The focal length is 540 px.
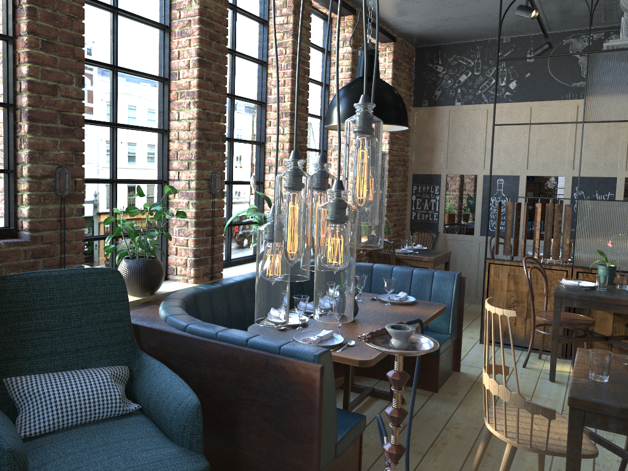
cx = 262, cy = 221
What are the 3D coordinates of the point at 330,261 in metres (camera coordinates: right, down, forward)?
(0.13, 0.07, 1.00)

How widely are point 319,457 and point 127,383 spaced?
0.96m

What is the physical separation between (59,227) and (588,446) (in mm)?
2590

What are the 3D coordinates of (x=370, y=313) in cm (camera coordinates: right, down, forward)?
(72, 61, 359)

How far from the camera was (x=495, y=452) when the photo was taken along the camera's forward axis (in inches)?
122

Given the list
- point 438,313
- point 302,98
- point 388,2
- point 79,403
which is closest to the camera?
point 79,403

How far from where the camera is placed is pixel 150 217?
362 cm

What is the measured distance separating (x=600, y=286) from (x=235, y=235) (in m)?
2.90

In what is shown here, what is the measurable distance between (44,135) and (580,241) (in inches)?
175

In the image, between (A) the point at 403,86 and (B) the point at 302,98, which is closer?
(B) the point at 302,98

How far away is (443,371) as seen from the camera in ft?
13.5

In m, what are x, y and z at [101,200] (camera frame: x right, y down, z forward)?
(-0.97, -0.12, 3.26)

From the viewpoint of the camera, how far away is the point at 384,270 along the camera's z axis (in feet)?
14.9

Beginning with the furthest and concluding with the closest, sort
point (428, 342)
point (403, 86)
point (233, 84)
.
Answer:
point (403, 86), point (233, 84), point (428, 342)

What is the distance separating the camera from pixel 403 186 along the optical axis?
711 cm

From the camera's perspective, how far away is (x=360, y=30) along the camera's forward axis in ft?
18.5

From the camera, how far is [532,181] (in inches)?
255

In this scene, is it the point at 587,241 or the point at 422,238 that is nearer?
the point at 587,241

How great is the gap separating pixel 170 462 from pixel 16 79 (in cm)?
185

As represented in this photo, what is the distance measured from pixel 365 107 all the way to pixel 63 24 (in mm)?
2057

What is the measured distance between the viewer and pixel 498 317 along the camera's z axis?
16.8ft

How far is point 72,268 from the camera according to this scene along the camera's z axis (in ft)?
8.18

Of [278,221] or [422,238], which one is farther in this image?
[422,238]
